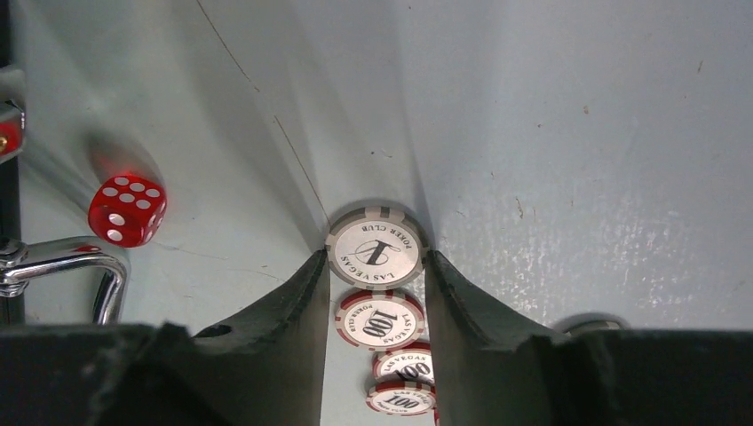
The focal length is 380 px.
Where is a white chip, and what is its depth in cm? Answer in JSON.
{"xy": [377, 248], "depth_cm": 14.0}
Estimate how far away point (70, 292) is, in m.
0.16
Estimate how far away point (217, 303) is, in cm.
16.7
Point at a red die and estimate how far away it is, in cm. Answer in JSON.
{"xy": [129, 203], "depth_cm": 12.0}
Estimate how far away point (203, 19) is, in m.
0.10
